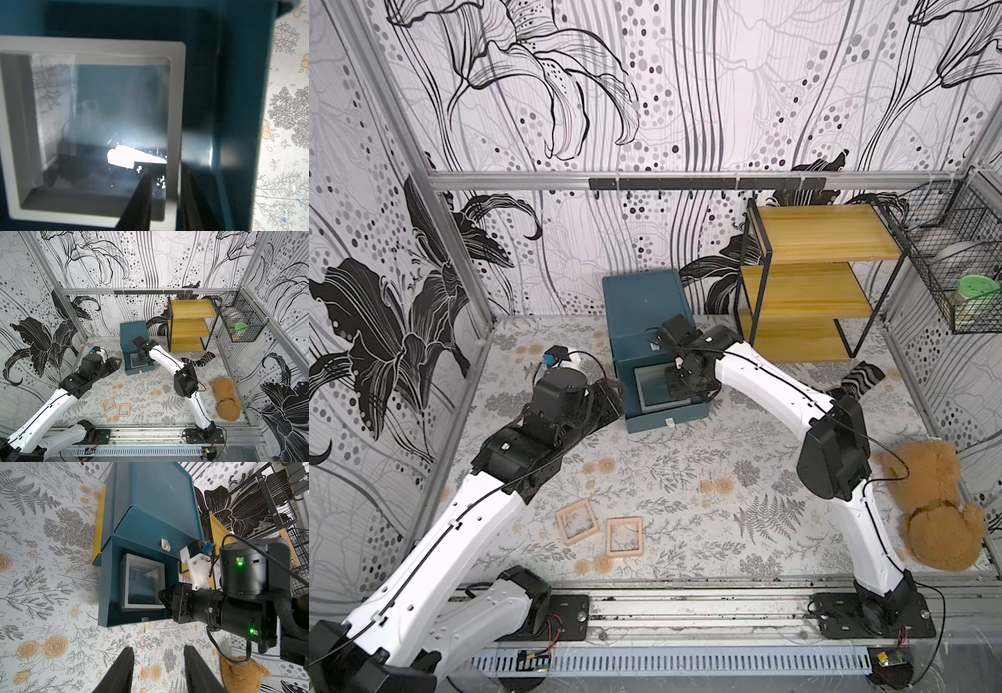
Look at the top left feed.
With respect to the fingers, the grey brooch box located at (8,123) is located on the left.
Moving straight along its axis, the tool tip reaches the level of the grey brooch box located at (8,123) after 1.4 centimetres.
